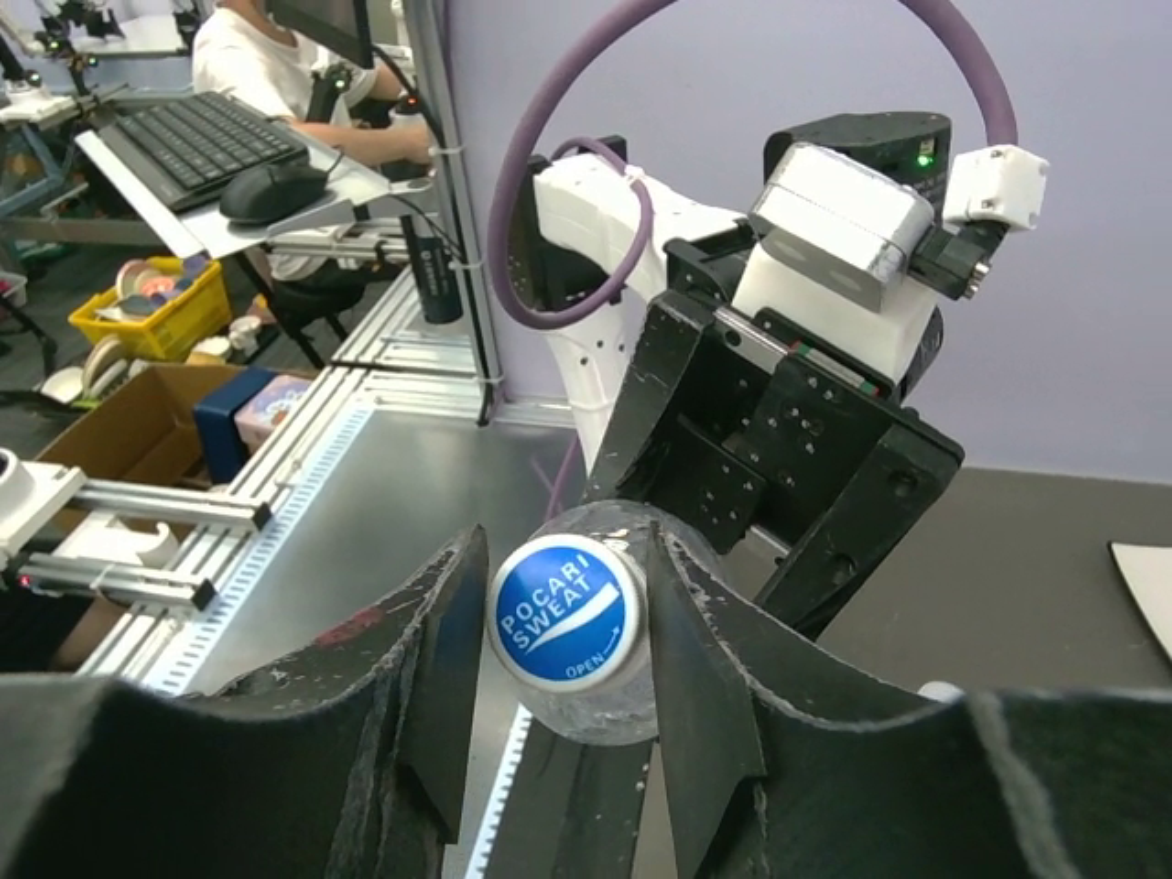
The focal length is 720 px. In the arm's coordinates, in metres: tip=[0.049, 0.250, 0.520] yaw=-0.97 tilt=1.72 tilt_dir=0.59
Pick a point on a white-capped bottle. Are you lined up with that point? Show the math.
White-capped bottle: pixel (568, 596)
Going straight down, the gripper lands: below the image
Gap right in the image ≈ 0.001 m
Gap up in the image ≈ -0.018 m, after correcting for the viewing angle (in raw pixels, the point is above the landing spot)
Image right, in the arm's axes = (cos(yaw), sin(yaw)) = (cos(-0.97), sin(-0.97)) = (0.565, -0.825)
Image up, in the arm's axes = (-sin(yaw), cos(yaw)) = (0.825, 0.565)
Move = gap right × image right + gap up × image up = 0.001 × (0.565, -0.825) + (-0.018) × (0.825, 0.565) = (-0.014, -0.011) m
Goal = tip + move = (0.049, 0.250) + (-0.014, -0.011) = (0.035, 0.239) m
Length of the move = √((-0.014)² + (-0.011)²) = 0.018 m
Lined up (within 0.02 m)? 0.018 < 0.02, so yes
